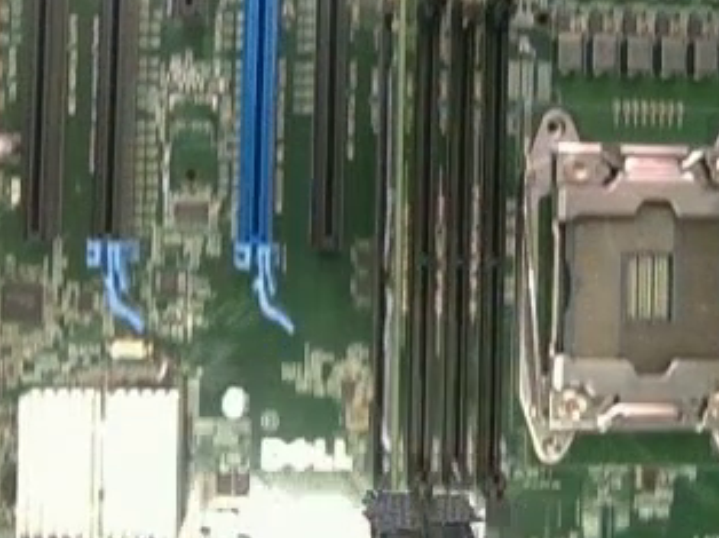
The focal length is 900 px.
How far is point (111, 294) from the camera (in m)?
0.246
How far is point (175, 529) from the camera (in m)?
0.254
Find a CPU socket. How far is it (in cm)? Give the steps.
Location: (644, 291)
Opposite edges: (642, 430), (647, 144)
Span in pixels = sqrt((647 - 642)**2 + (430 - 144)**2) = 286 px
Real span ~ 8.4 cm
Depth = focal length * real span / span in pixels = 900 * 8.4 / 286 = 26.4 cm
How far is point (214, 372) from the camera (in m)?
0.262
